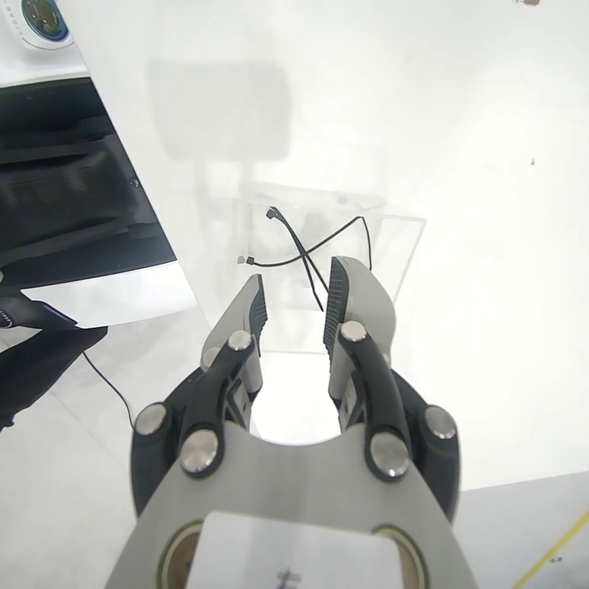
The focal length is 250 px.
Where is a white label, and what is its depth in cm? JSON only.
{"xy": [241, 551], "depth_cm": 4.2}
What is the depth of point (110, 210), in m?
0.506
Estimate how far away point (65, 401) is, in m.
1.159
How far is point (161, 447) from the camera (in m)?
0.063
